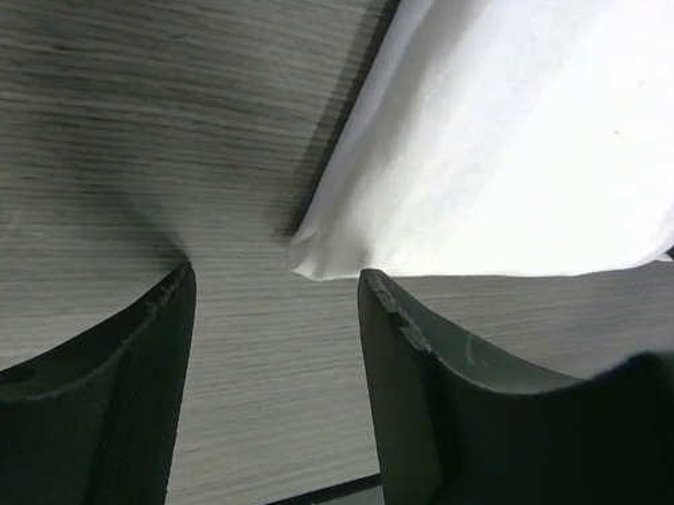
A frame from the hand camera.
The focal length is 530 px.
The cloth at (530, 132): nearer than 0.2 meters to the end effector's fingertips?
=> yes
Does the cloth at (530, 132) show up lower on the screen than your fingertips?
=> no
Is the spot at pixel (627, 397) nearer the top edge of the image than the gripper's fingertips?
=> no
